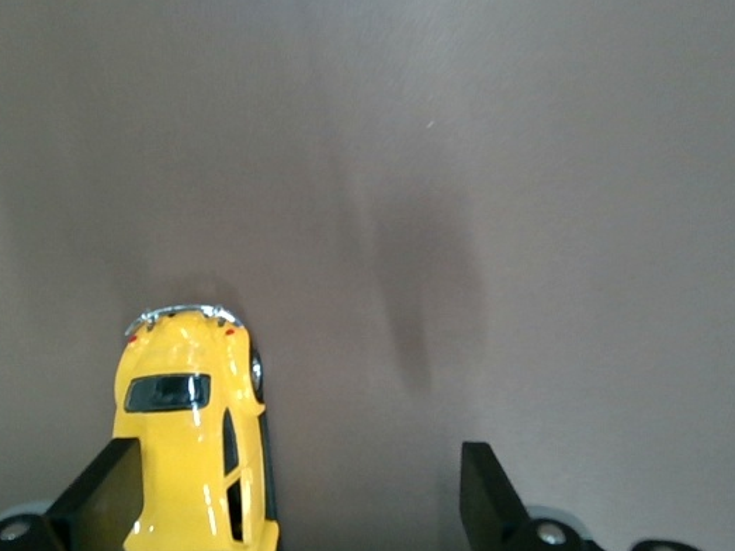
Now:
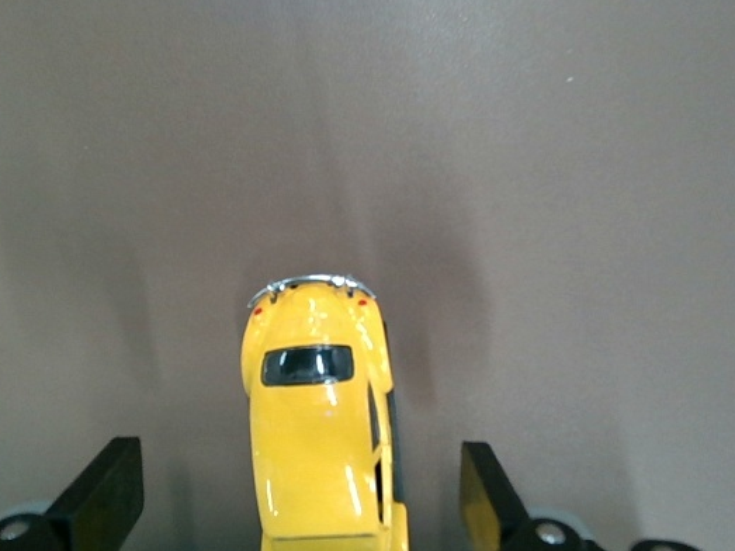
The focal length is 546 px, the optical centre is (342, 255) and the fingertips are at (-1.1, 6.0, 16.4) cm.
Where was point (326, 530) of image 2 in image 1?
[185, 549]
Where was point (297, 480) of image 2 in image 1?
[154, 504]
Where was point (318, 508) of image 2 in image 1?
[177, 527]
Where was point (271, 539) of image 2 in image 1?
out of view
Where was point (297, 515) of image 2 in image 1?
[158, 534]
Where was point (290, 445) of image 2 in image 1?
[148, 472]
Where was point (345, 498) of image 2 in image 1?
[202, 518]
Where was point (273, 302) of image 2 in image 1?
[149, 331]
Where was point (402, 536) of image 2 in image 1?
out of view
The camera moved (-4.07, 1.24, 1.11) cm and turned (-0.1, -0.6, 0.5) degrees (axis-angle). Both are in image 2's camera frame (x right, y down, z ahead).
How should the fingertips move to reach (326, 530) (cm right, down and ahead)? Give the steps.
Same point in image 1: (185, 549)
Lens distortion: small
Without the rotation = (185, 549) rotated by (0.1, 0.6, -0.5) degrees = (194, 548)
Parallax in x = 194 − 326 = -132 px
Pixels from centre = 194 − 342 = -148 px
Depth = (focal length × move right − pixels from centre × move ahead) ÷ parallax = (546 × (-4.07) − (-148) × 1.11) ÷ (-132) = (-2222.22 − (-164.28)) ÷ (-132) = -2057.94 ÷ (-132) = 15.6 cm
Right of the camera = (x − centre x) × depth ÷ focal length = (326 − 342) × 15.6 ÷ 546 = -0.5 cm
Down from the camera = (y − centre y) × depth ÷ focal length = (530 − 255) × 15.6 ÷ 546 = 7.9 cm
From the fingertips = (right, down, depth) − fingertips = (-0.5, 7.9, 15.6) − (-1.1, 6.0, 16.4) = (0.6, 1.9, -0.8) cm
Would the fingertips close on that exact spot? no
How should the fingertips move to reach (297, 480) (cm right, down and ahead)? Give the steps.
Same point in image 1: (154, 504)
Lens distortion: small
Without the rotation = (154, 504) rotated by (0.1, 0.6, -0.5) degrees = (163, 504)
Parallax in x = 163 − 297 = -134 px
Pixels from centre = 163 − 342 = -179 px
Depth = (focal length × move right − pixels from centre × move ahead) ÷ parallax = (546 × (-4.07) − (-179) × 1.11) ÷ (-134) = (-2222.22 − (-198.69)) ÷ (-134) = -2023.53 ÷ (-134) = 15.1 cm
Right of the camera = (x − centre x) × depth ÷ focal length = (297 − 342) × 15.1 ÷ 546 = -1.2 cm
Down from the camera = (y − centre y) × depth ÷ focal length = (480 − 255) × 15.1 ÷ 546 = 6.2 cm
From the fingertips = (right, down, depth) − fingertips = (-1.2, 6.2, 15.1) − (-1.1, 6.0, 16.4) = (-0.1, 0.2, -1.3) cm
Would the fingertips close on that exact spot? yes
